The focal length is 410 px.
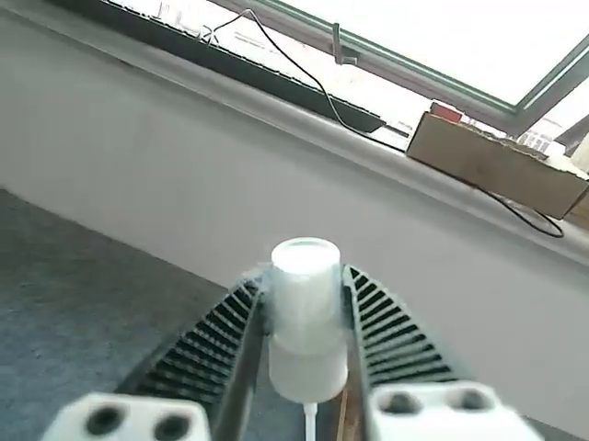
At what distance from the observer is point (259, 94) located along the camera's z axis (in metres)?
0.423

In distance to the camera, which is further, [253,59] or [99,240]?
[99,240]

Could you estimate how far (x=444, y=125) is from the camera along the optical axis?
408 mm

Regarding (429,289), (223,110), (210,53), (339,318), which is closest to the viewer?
(339,318)

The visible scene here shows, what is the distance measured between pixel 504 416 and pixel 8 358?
16.61 inches

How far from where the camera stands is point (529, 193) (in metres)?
0.412

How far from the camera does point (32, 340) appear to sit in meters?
0.392

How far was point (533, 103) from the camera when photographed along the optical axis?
65.6cm

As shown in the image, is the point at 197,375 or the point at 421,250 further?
the point at 421,250

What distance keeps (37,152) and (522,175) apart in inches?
22.31

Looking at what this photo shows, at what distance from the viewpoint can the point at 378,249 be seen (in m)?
0.519

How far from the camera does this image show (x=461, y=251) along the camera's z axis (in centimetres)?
50.2

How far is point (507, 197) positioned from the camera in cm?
41.9

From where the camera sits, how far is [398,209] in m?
0.491

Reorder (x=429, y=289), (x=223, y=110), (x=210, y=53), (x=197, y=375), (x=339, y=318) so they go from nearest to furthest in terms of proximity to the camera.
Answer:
1. (x=197, y=375)
2. (x=339, y=318)
3. (x=210, y=53)
4. (x=223, y=110)
5. (x=429, y=289)

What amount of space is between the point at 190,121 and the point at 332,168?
174 mm

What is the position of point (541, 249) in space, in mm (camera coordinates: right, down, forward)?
(287, 34, 483)

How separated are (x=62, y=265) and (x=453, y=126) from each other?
0.461 m

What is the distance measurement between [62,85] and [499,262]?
1.837 feet

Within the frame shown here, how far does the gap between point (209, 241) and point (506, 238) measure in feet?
1.194

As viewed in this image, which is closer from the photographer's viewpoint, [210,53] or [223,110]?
[210,53]

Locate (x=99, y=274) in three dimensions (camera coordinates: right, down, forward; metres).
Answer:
(-0.234, 0.065, 0.504)

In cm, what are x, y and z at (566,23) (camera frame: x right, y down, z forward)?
(36.8, -26.6, 55.8)
